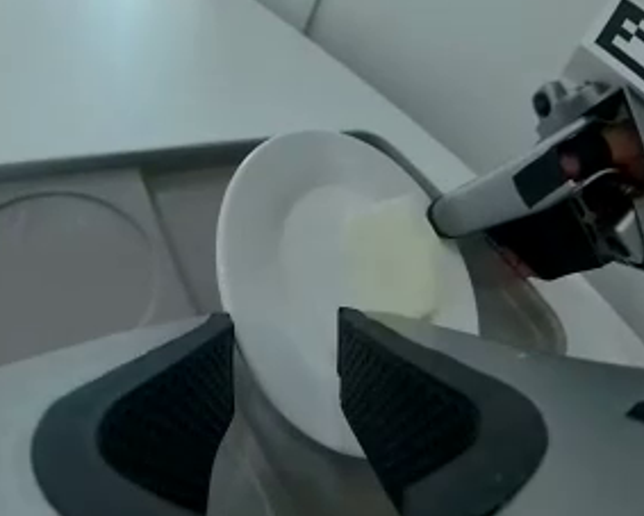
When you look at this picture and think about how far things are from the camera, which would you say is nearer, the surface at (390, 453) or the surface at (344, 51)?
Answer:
The surface at (390, 453)
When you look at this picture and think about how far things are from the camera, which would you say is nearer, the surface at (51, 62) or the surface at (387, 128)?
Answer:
The surface at (51, 62)
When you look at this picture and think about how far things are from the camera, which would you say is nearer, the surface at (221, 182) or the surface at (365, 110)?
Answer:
The surface at (221, 182)
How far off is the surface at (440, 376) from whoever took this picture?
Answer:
3.3 inches
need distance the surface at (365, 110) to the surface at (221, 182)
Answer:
10.3 inches
